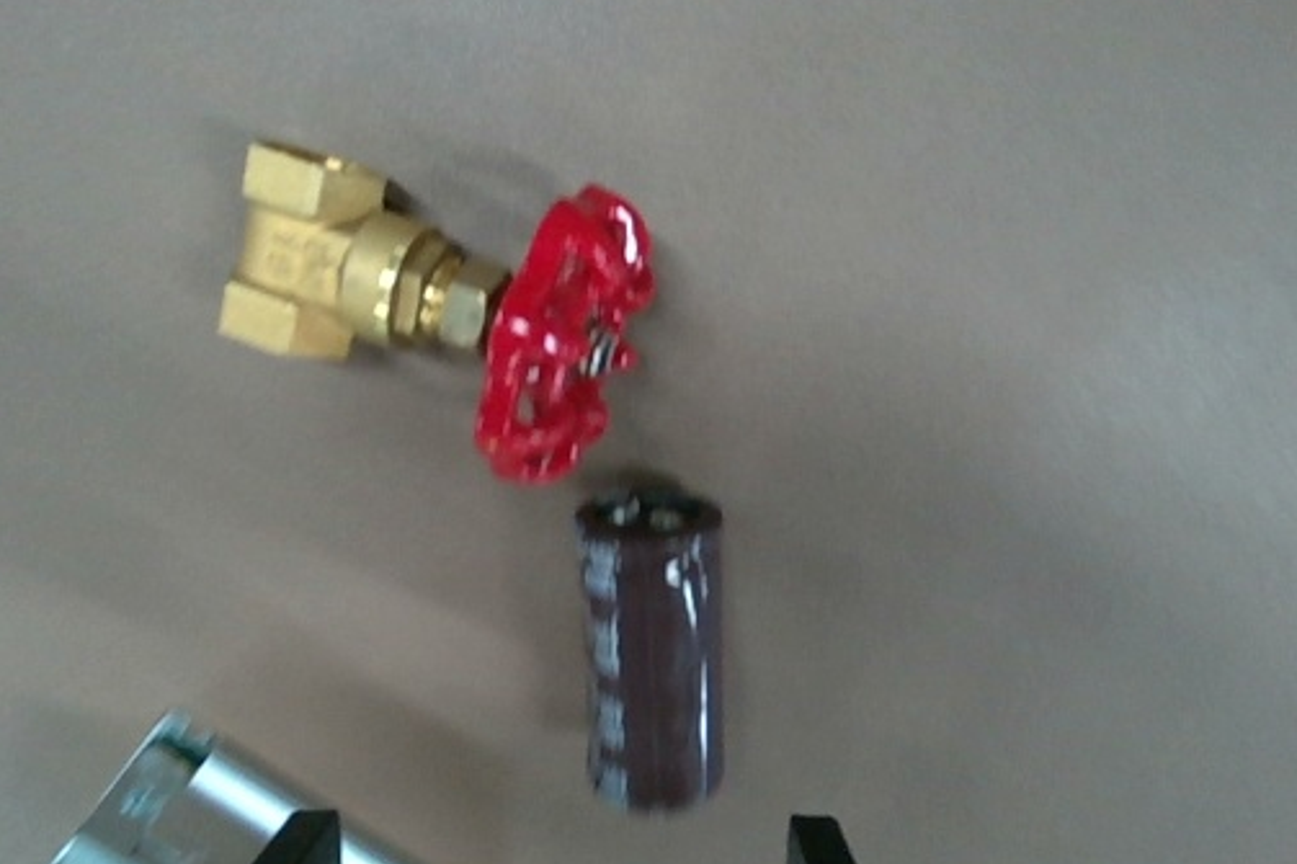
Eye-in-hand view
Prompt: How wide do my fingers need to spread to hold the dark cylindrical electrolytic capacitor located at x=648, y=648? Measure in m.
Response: 0.027

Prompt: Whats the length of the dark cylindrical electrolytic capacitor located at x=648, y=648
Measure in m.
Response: 0.068

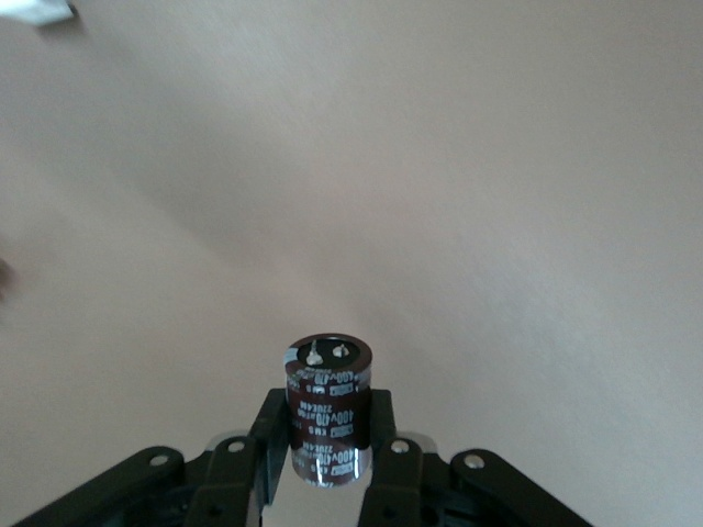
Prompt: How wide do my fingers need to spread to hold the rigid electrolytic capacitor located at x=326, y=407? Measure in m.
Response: 0.027

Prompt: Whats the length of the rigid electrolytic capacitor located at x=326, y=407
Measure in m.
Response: 0.051

